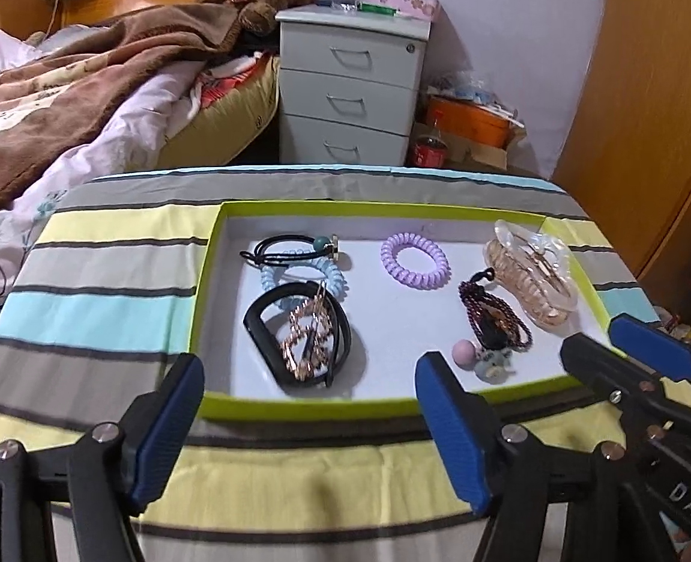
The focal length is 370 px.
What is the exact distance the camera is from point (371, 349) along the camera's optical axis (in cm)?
22.2

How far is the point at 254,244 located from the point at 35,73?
120.2 cm

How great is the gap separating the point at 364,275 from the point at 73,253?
236mm

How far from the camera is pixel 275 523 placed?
0.486 feet

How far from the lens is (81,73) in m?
0.69

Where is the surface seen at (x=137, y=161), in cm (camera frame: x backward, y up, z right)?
(-51.2, 19.4, -33.8)

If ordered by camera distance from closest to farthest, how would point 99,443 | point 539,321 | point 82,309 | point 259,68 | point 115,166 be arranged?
1. point 99,443
2. point 82,309
3. point 539,321
4. point 115,166
5. point 259,68

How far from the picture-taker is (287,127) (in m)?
1.02

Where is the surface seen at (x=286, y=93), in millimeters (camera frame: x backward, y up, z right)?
(-940, 529, -160)

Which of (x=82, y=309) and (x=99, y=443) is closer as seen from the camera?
(x=99, y=443)

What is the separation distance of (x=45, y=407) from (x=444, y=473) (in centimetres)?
23.3

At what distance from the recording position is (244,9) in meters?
0.82

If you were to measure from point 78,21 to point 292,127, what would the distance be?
59.37 inches

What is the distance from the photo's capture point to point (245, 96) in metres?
0.84

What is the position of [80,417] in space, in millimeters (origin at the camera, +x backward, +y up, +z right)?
(-161, -81, -148)

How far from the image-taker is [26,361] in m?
0.17

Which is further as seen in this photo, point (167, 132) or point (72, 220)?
point (167, 132)

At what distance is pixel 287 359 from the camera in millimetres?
187

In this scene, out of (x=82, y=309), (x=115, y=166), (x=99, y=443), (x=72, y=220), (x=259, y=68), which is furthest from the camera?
(x=259, y=68)

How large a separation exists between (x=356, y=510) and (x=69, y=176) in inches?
20.83

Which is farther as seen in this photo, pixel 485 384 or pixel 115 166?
pixel 115 166

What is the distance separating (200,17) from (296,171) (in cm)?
88.3

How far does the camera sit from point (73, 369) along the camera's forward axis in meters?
0.18
